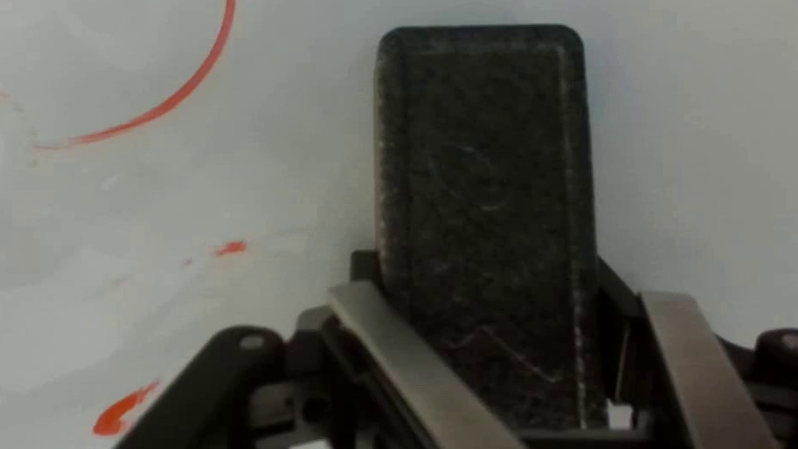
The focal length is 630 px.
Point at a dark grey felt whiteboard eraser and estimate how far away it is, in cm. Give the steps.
Position in the image: (486, 237)
Edges: (376, 234), (593, 222)
Size in the image = sqrt((593 - 376)**2 + (234 - 222)**2) = 217 px
Actual size ~ 4.8 cm
Distance from the camera = focal length * actual size / size in the image = 630 * 4.8 / 217 = 13.9 cm
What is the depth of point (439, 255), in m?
0.137
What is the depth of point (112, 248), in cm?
17.3
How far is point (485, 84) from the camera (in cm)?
14.3
